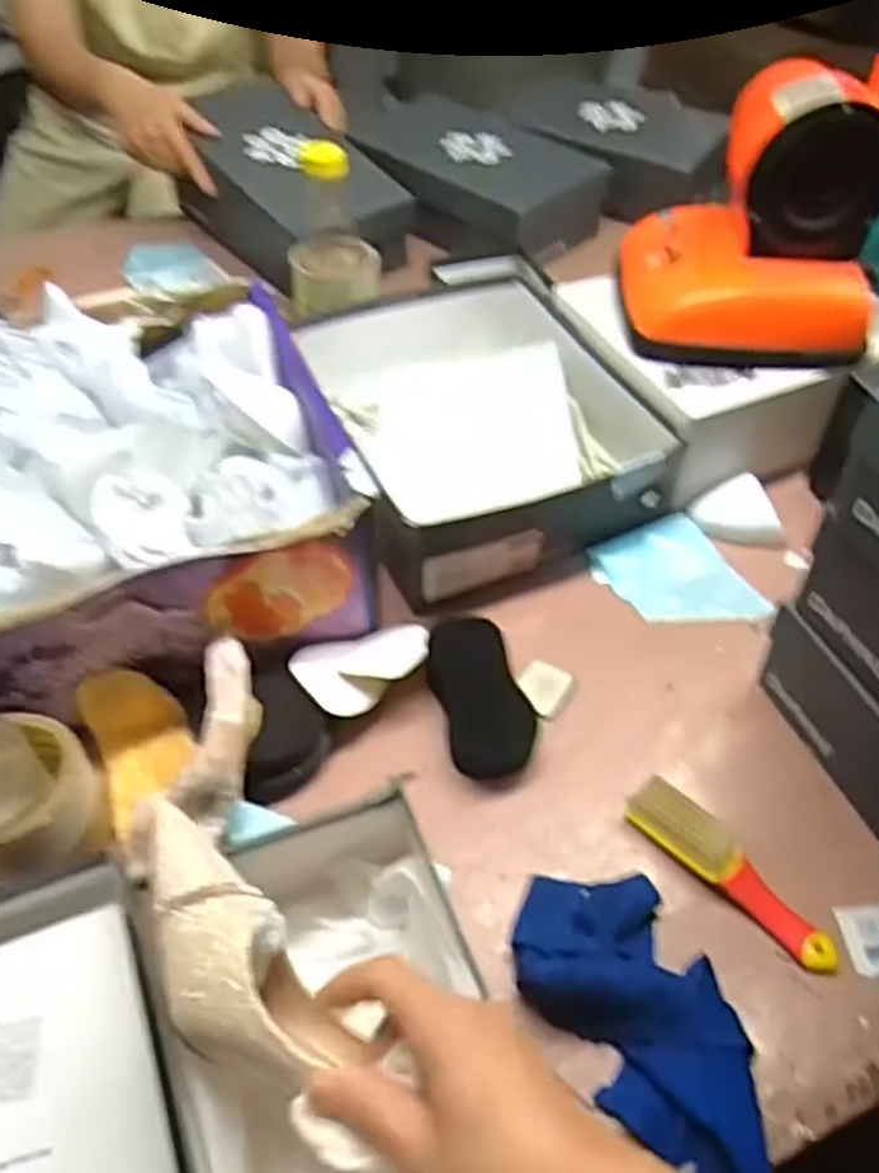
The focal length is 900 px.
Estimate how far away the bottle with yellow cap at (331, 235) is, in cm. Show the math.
Opposite edges: (328, 140), (337, 313)
True size across the view ≈ 17.7 cm
Size in the image = √((337 - 328)² + (313 - 140)²) = 173 px
Distance = focal length × true size / size in the image = 900 × 17.7 / 173 = 92.1 cm
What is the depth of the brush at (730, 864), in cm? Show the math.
Opposite edges: (636, 790), (838, 958)
True size across the view ≈ 16.8 cm
Size in the image = √((838 - 636)² + (958 - 790)²) = 263 px
Distance = focal length × true size / size in the image = 900 × 16.8 / 263 = 57.5 cm
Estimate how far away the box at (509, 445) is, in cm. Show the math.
Opposite edges: (379, 554), (677, 437)
True size across the view ≈ 28.9 cm
Size in the image = √((677 - 379)² + (554 - 437)²) = 320 px
Distance = focal length × true size / size in the image = 900 × 28.9 / 320 = 81.3 cm
